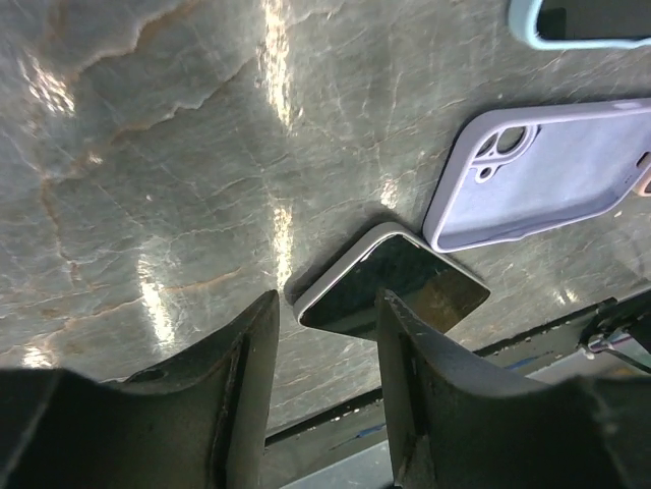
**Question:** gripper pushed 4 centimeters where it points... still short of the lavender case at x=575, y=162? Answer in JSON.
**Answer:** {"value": true}

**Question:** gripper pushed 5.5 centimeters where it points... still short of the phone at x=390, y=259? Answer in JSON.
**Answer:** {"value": false}

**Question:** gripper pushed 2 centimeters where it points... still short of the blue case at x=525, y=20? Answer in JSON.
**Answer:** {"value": true}

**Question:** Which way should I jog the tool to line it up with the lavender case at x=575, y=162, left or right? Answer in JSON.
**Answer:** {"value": "right"}

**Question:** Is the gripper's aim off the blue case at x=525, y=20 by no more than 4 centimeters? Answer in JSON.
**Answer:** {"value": false}

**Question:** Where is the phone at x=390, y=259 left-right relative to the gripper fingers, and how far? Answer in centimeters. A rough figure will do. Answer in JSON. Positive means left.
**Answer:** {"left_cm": -3}

